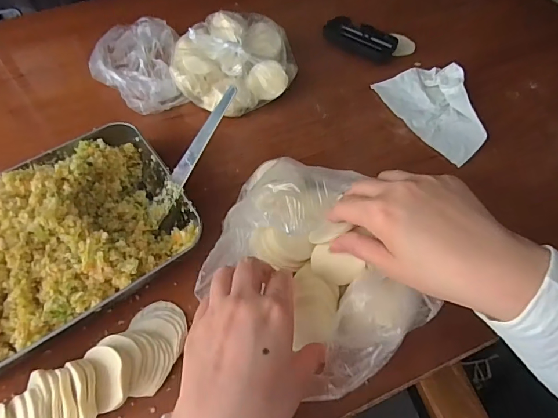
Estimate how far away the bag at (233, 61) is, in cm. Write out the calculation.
Endpoints: (170, 66), (297, 66)
Actual size ≈ 17.1 cm
Apparent size = 297 - 170 = 127 px
Focal length ≈ 390 px
Distance = focal length · actual size / apparent size = 390 · 17.1 / 127 = 52.5 cm
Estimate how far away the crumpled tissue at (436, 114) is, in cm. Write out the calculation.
Endpoints: (401, 72), (479, 149)
Actual size ≈ 13.9 cm
Apparent size = √((479 - 401)² + (149 - 72)²) = 110 px
Distance = focal length · actual size / apparent size = 390 · 13.9 / 110 = 49.3 cm
